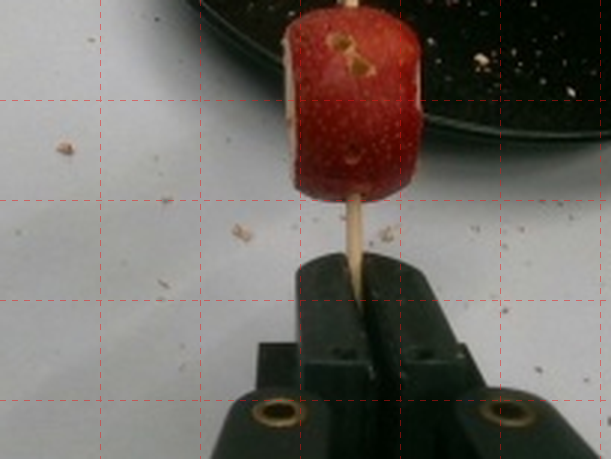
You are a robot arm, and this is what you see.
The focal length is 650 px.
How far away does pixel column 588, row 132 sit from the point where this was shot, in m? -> 0.175
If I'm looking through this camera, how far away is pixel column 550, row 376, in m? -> 0.153
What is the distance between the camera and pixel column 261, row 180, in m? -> 0.179
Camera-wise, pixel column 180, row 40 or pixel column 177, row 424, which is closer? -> pixel column 177, row 424
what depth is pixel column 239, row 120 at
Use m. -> 0.192
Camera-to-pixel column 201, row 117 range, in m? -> 0.190
